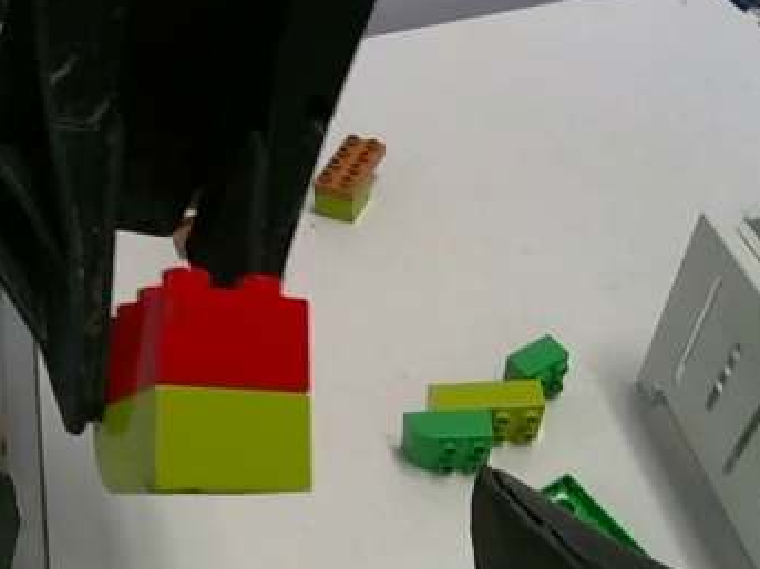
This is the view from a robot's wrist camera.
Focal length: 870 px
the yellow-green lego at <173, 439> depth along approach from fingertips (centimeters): 1
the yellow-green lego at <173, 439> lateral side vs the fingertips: left
